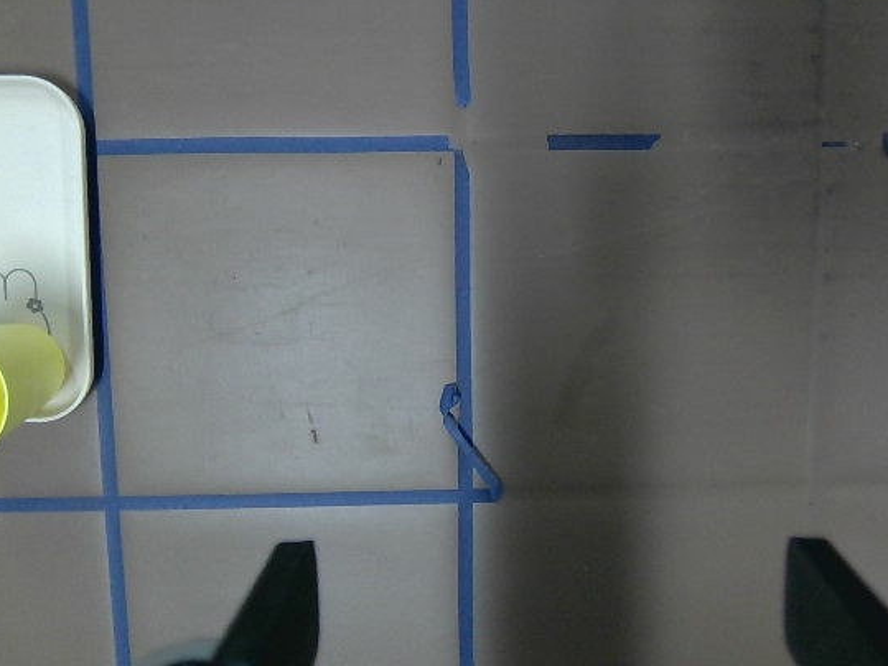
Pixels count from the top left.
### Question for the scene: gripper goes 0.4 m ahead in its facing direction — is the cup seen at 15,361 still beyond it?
no

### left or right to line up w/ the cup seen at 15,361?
left

